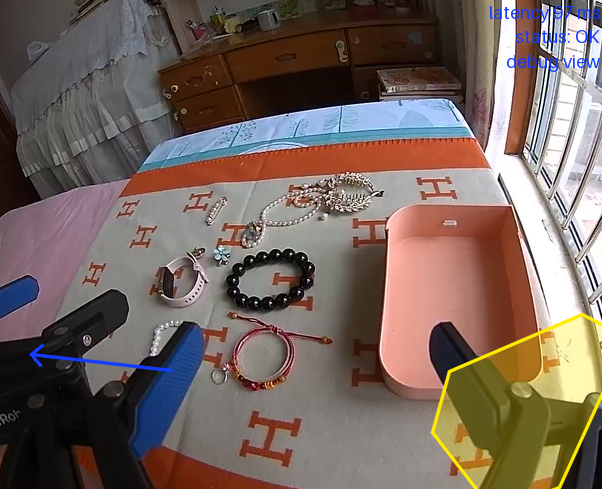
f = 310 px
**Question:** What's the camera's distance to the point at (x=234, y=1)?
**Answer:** 1.247 meters

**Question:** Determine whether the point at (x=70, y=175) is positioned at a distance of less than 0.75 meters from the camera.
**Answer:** no

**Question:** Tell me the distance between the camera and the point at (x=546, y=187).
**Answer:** 0.707 meters

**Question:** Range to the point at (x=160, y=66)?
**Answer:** 1.216 meters

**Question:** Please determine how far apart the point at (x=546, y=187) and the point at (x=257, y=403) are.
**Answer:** 0.960 meters

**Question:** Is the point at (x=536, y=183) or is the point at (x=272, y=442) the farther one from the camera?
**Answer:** the point at (x=536, y=183)

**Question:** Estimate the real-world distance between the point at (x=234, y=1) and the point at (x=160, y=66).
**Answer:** 0.540 meters

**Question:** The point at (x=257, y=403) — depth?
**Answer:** 0.246 meters

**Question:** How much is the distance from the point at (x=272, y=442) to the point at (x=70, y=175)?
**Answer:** 1.995 meters

